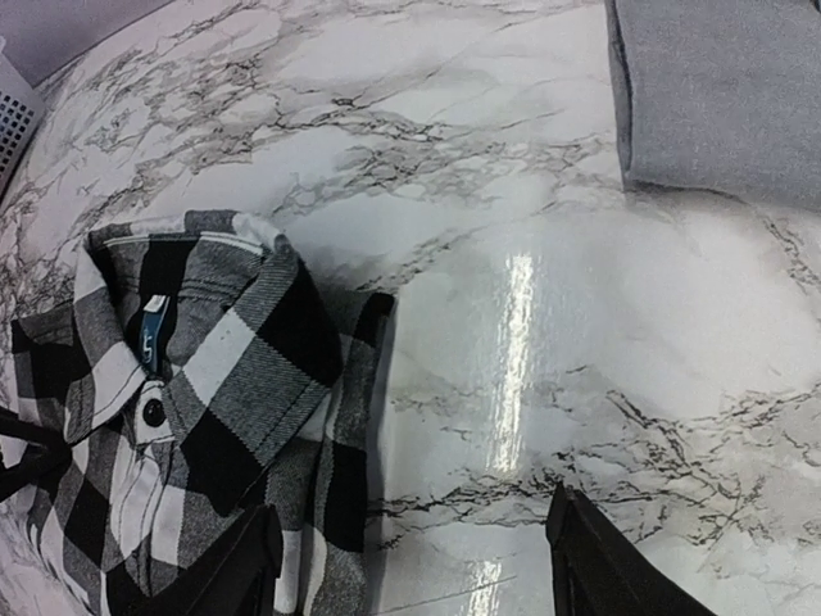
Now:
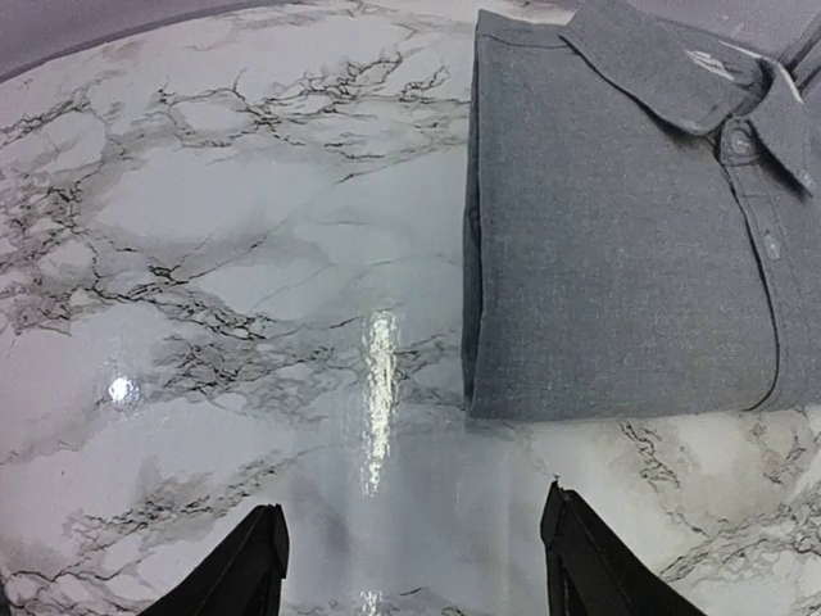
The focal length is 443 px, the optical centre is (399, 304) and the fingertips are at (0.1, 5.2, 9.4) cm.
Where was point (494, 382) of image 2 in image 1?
[649, 144]
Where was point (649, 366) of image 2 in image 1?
[780, 142]
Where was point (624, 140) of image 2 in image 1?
out of view
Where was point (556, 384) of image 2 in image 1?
[702, 147]
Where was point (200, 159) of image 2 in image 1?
[374, 23]
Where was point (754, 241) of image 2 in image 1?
out of view
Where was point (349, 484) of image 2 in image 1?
[519, 257]
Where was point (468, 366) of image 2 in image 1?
[625, 147]
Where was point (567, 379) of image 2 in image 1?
[711, 144]
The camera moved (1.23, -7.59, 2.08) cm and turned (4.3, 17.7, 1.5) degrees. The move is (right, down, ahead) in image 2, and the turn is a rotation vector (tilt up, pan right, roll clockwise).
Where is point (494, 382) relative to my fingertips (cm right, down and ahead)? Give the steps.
Match in image 1: (649, 144)
Lens distortion: too large to triangulate
Estimated depth ≈ 14.4 cm
Right of the camera = (x - centre x) * depth / focal length = (494 - 399) * 14.4 / 443 = 3.1 cm
Down from the camera = (y - centre y) * depth / focal length = (382 - 304) * 14.4 / 443 = 2.5 cm
From the fingertips = (right, down, depth) - fingertips = (3.1, 2.5, 14.4) - (0.1, 5.2, 9.4) = (3.0, -2.7, 5.0) cm
Between the fingers? no
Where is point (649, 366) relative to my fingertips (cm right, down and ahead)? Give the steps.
Match in image 1: (780, 142)
Lens distortion: too large to triangulate
Estimated depth ≈ 13.8 cm
Right of the camera ≈ 8.8 cm
Down from the camera ≈ 2.2 cm
From the fingertips = (right, down, depth) - fingertips = (8.8, 2.2, 13.8) - (0.1, 5.2, 9.4) = (8.7, -3.0, 4.4) cm
Between the fingers? no
